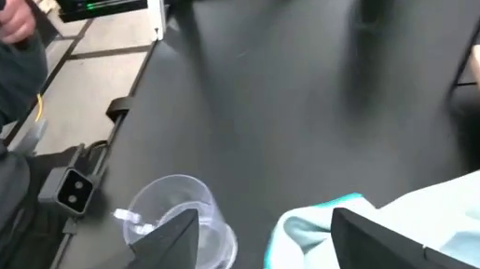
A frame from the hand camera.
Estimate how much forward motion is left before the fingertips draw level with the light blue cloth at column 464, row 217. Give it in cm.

9.8 centimeters

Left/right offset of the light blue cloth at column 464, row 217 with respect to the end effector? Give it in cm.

right by 15.8 centimeters

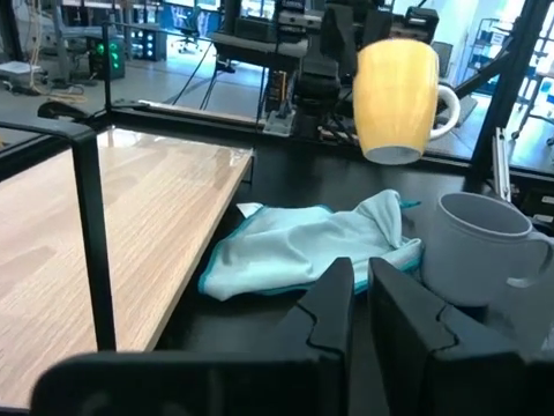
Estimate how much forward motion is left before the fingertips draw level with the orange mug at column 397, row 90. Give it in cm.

26.6 centimeters

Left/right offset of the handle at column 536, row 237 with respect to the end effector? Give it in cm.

right by 18.5 centimeters

